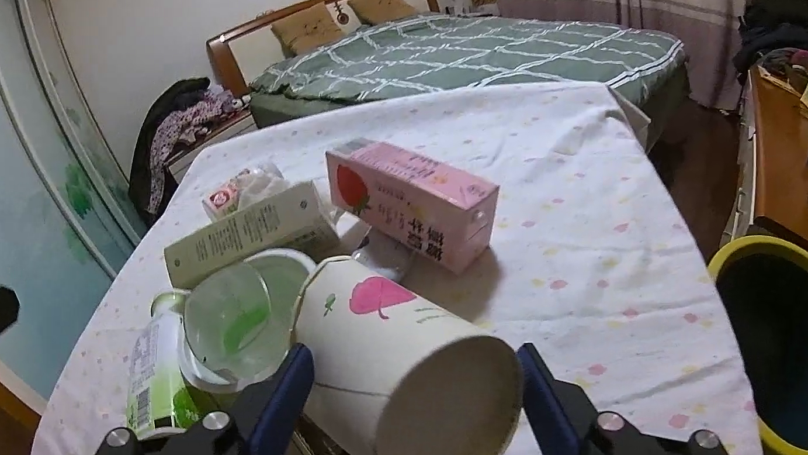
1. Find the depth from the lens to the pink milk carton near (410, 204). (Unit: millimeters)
I'd say 223 mm.
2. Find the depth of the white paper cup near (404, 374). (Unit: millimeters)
I'd say 89 mm.
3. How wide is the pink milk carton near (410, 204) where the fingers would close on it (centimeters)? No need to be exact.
Best guess: 6 cm.
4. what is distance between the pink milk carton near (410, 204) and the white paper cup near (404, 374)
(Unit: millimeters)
Just about 148 mm.
